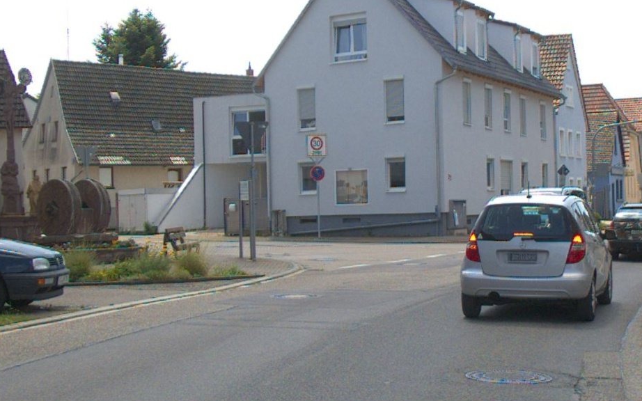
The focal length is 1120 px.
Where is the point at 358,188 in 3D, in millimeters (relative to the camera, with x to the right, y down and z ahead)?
(1601, -478, 46811)

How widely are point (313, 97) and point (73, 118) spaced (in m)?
22.3

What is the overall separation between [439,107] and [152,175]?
26.4 meters

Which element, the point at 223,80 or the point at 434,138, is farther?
the point at 223,80

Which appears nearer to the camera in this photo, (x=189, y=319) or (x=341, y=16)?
(x=189, y=319)

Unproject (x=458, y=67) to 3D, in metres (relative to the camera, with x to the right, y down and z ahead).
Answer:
(5.45, -5.03, 44.25)

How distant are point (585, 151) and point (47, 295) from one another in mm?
54314

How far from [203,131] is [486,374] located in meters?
49.5

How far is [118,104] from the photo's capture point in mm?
67736

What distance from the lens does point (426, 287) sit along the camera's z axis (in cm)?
1950

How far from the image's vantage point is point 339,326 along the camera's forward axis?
45.6 ft

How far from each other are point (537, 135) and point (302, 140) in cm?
1396

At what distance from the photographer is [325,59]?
156ft

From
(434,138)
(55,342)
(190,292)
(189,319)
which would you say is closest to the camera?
(55,342)

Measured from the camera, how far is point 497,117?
50.1 metres

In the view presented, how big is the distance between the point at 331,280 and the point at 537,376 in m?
11.4

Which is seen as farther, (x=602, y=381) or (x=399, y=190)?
(x=399, y=190)

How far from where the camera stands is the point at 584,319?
46.8 feet

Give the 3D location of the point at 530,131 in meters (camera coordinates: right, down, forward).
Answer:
(10.30, -3.22, 54.77)

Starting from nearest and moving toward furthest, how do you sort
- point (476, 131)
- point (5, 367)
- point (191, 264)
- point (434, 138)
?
point (5, 367) → point (191, 264) → point (434, 138) → point (476, 131)

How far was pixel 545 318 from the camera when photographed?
14567 millimetres

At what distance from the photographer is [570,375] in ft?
33.1

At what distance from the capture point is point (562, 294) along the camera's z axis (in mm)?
14028
